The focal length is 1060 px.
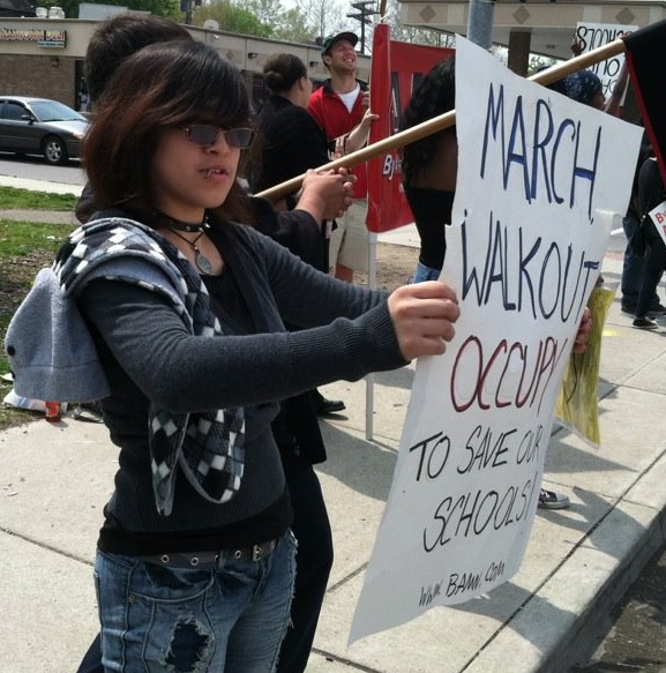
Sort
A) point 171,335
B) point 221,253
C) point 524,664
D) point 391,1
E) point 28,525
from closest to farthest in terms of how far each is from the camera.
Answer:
1. point 171,335
2. point 221,253
3. point 524,664
4. point 28,525
5. point 391,1

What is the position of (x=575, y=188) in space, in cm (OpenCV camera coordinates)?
(51, -31, 221)

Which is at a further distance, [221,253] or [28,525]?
[28,525]

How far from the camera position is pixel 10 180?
1812 cm

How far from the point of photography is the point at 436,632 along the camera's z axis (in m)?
3.41

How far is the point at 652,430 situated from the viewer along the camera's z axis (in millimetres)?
5890

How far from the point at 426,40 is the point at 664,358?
52.3 m

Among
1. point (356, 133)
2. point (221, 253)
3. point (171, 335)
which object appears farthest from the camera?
point (356, 133)

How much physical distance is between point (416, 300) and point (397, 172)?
3.80m

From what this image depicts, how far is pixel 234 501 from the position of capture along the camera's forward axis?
1.80m

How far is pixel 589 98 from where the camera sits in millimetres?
4525

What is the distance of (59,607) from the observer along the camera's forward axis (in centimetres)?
332

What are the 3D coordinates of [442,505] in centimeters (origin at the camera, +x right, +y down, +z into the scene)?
(22, 33, 209)

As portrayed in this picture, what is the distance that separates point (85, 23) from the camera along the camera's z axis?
119ft

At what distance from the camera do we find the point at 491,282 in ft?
6.25

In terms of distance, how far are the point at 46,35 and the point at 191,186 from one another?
38.7 metres

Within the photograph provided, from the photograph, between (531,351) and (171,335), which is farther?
(531,351)

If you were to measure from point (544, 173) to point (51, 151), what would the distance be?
22182 mm

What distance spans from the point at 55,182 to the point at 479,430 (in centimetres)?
1745

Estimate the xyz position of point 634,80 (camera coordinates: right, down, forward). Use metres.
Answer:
(0.74, -0.63, 2.58)

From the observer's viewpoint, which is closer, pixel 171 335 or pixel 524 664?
pixel 171 335

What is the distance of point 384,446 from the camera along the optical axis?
5197 mm

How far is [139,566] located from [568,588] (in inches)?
93.8
